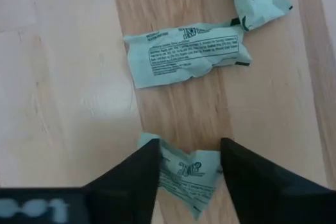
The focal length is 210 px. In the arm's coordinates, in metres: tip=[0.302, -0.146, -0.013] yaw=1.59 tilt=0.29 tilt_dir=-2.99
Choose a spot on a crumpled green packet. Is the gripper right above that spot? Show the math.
Crumpled green packet: at (183, 176)
Going straight down, the gripper lands at: (192, 149)
Offset right in the image: about -0.005 m
Offset up in the image: about -0.013 m
Image right, in the arm's axes = (cos(yaw), sin(yaw)) = (cos(1.59), sin(1.59)) = (-0.019, 1.000)
Image up, in the arm's axes = (-sin(yaw), cos(yaw)) = (-1.000, -0.019)
Move = offset right * image right + offset up * image up = -0.005 * (-0.019, 1.000) + (-0.013) * (-1.000, -0.019) = (0.013, -0.005) m
Target = tip + move = (0.302, -0.146) + (0.013, -0.005) = (0.315, -0.151) m
Length of the move = sqrt(0.013^2 + (-0.005)^2) = 0.014 m
Lined up (within 0.02 m)? 0.014 < 0.02, so yes
